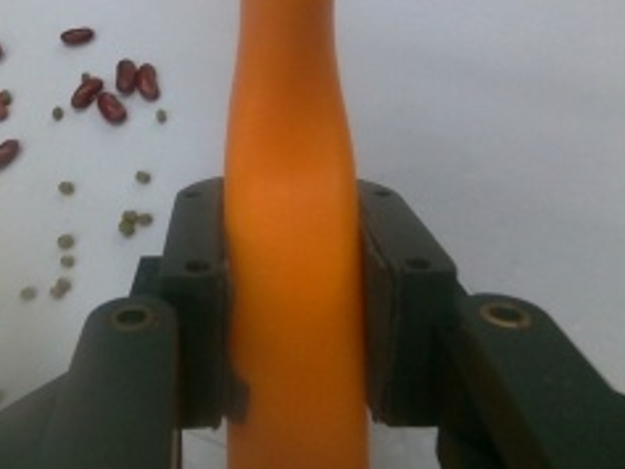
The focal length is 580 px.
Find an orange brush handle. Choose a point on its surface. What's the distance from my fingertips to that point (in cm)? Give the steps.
Where the fingertips would meet: pixel (276, 224), depth ≈ 11.2 cm
Orange brush handle: pixel (291, 222), depth ≈ 8.4 cm
Ahead = object depth - fingertip depth = 8.4 - 11.2 = -2.8 cm
Right of the fingertips ≈ 0.0 cm
Down from the fingertips ≈ -0.2 cm
Total distance = sqrt(ahead^2 + right^2 + down^2) = sqrt((-2.8)^2 + 0.0^2 + (-0.2)^2) = 2.8 cm
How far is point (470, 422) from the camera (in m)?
0.07
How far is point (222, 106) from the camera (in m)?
0.23
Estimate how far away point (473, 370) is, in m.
0.06
